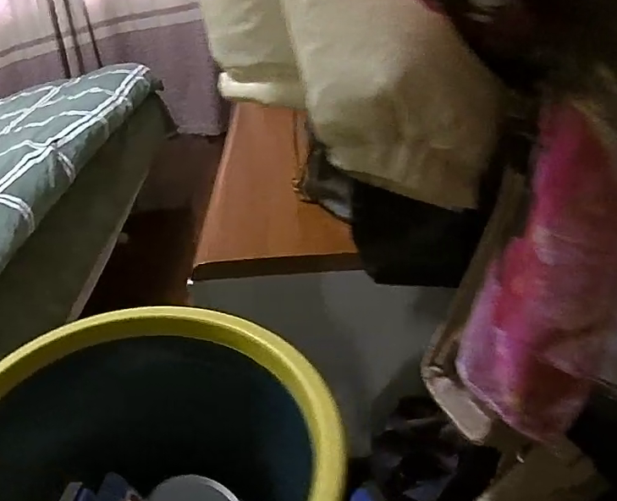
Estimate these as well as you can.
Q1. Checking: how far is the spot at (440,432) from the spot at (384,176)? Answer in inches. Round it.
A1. around 20 in

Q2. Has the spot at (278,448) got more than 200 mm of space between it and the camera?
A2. yep

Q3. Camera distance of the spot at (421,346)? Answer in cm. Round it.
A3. around 68 cm

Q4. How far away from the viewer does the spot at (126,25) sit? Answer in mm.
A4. around 2631 mm

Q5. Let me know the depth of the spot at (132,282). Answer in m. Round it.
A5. around 1.77 m

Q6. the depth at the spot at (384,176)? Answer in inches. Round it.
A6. around 11 in

